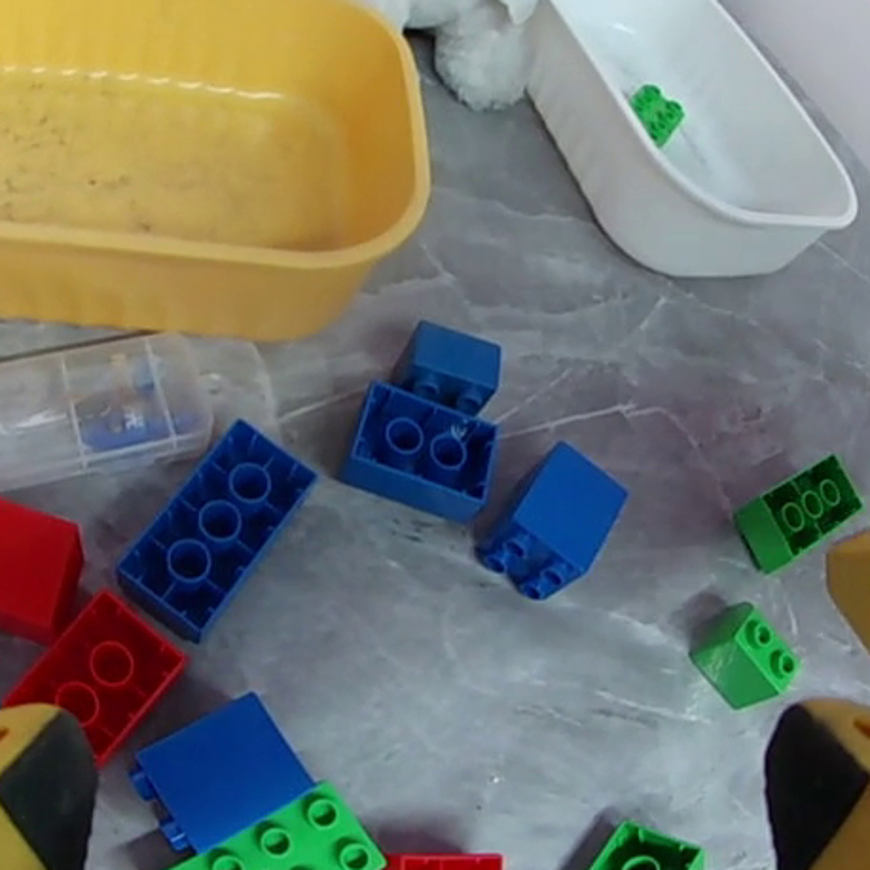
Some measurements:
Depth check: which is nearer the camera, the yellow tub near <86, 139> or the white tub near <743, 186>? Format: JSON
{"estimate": "yellow tub"}

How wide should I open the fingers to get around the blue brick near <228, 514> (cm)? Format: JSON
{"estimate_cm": 3.2}

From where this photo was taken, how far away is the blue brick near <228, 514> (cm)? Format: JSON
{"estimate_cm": 23.3}

